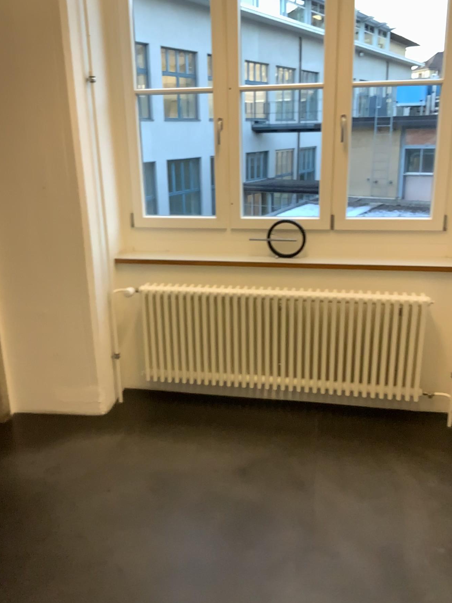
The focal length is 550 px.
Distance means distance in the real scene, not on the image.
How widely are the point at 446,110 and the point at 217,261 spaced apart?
4.95ft

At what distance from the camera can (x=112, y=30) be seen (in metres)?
3.07

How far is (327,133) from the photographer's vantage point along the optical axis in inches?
119

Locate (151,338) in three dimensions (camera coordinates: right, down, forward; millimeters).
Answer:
(-448, 221, 3296)

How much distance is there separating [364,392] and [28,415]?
6.45ft

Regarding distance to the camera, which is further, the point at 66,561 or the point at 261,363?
the point at 261,363

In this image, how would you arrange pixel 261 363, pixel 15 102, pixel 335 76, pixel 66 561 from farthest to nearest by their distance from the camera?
pixel 261 363, pixel 335 76, pixel 15 102, pixel 66 561

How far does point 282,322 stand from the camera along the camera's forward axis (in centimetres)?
313

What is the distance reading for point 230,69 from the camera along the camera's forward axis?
2.98m

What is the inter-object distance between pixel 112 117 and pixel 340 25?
1.36 meters

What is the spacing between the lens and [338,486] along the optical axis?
2.58 m

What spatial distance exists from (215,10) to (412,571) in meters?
2.85

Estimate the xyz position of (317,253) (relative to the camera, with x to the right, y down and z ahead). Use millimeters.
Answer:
(536, -278, 3200)

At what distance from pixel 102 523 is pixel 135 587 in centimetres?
40

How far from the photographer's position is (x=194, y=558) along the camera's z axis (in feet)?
7.13

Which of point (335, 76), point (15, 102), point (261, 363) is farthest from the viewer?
point (261, 363)

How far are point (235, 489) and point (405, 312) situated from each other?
130 centimetres

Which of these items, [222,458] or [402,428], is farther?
[402,428]

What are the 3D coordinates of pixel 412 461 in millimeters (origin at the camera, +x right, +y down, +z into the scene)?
(930, 797, 2759)

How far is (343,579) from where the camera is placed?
2065 mm

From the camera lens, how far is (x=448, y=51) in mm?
2899

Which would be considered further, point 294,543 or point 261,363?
point 261,363

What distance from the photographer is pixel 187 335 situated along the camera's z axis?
10.6ft
